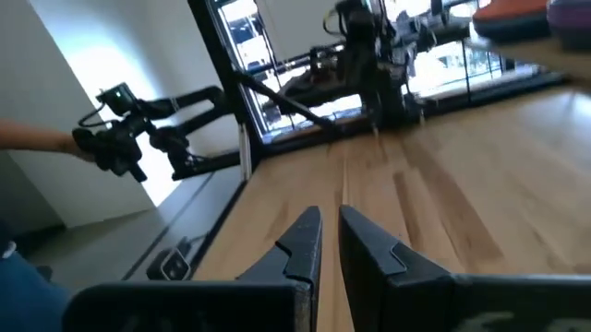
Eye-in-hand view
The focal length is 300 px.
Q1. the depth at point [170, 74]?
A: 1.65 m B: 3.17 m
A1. B

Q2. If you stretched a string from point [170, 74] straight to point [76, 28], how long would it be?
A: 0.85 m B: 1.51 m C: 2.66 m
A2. A

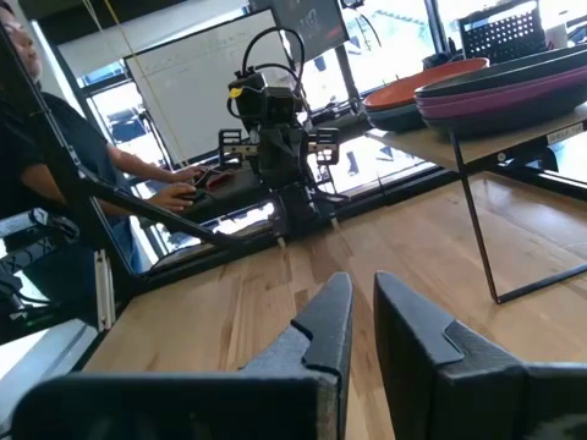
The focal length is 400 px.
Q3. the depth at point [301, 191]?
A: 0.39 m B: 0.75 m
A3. B

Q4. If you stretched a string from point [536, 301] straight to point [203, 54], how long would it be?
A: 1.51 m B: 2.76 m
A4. B

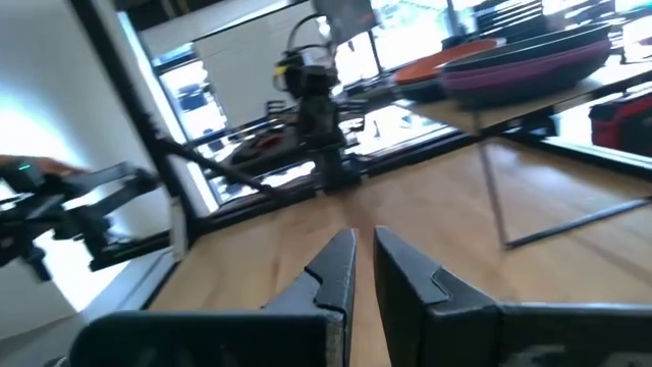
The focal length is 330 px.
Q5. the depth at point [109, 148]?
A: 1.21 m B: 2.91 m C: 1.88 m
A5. B

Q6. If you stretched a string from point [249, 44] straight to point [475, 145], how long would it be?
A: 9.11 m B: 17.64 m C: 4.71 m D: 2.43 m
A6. D

